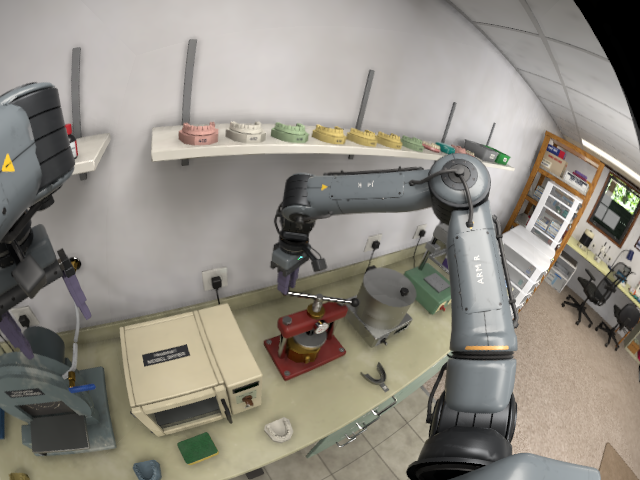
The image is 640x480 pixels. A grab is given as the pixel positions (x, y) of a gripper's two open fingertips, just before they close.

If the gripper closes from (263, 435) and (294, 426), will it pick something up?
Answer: Yes

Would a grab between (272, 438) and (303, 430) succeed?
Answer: No

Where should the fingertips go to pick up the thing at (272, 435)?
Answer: [[276, 417], [282, 445]]

